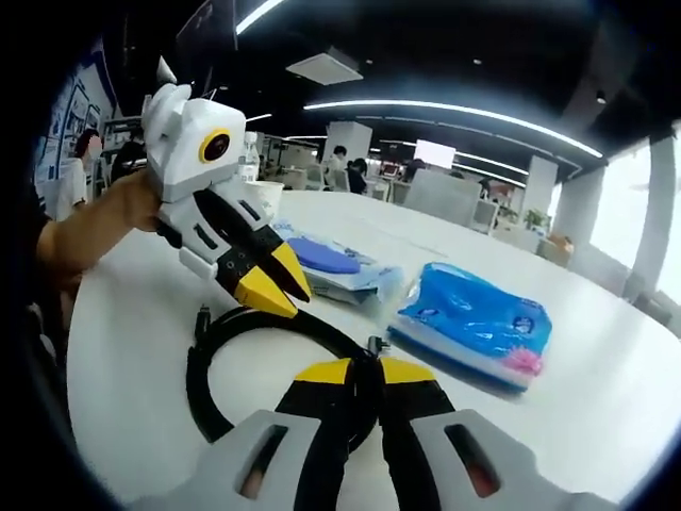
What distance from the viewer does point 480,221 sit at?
2396 millimetres

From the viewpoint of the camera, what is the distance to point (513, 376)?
0.407 ft

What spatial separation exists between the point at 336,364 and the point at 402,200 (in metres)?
2.614

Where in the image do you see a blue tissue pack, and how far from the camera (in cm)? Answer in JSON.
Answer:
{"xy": [474, 319], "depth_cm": 16.7}

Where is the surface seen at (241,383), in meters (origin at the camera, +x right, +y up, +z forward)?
(-0.075, -0.076, 0.109)

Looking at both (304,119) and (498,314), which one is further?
(304,119)

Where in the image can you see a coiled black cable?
(200, 373)

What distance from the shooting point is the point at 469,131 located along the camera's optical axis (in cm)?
418.7

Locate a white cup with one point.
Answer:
(262, 196)

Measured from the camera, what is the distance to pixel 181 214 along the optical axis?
11.7cm

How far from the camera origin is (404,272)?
0.324 m

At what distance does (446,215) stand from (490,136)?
449.5 centimetres

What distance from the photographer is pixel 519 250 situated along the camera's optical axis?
0.776 meters

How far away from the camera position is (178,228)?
0.113 metres

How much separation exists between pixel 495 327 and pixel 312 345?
14.5cm

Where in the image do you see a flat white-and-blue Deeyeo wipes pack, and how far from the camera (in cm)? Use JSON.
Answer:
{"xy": [330, 262], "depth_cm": 26.2}

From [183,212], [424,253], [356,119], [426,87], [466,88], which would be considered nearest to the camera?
[183,212]

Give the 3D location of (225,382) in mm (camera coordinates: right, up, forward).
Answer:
(-85, -76, 105)

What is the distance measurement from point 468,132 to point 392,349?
5.576 m

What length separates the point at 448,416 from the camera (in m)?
0.056

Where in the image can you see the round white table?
(117,319)

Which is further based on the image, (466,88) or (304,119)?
(304,119)
